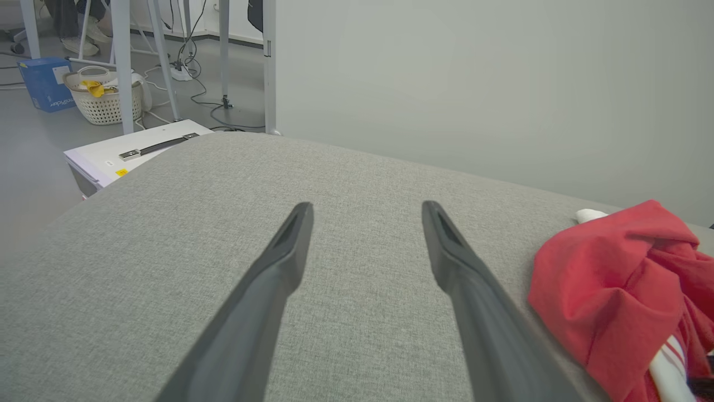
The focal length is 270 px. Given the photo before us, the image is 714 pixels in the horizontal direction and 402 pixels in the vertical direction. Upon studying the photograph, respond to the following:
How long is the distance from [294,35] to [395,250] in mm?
512

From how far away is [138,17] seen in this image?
6.051 ft

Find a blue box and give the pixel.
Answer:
[44,83]

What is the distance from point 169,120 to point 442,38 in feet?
3.436

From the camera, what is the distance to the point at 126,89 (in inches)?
30.15

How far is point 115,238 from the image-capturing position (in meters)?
0.214

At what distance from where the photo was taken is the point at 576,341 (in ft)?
0.613

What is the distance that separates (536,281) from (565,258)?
3.0 centimetres

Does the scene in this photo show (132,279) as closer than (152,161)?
Yes

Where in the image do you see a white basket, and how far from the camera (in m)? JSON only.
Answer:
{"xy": [102, 106], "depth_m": 0.888}

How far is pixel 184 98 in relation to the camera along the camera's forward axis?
128.4 centimetres

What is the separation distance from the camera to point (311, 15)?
0.529m

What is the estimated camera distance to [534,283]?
22.7 cm

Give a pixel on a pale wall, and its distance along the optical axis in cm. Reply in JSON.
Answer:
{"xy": [474, 83], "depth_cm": 53.0}

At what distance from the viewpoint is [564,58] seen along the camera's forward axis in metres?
0.479

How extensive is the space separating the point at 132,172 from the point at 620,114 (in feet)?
2.613

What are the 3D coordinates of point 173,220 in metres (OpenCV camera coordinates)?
(-0.166, 0.024, 0.241)

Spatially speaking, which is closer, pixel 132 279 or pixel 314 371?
pixel 314 371

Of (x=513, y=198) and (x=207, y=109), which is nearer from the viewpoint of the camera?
(x=513, y=198)

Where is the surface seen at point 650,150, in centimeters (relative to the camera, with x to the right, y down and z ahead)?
(59.3, -8.8, 52.4)
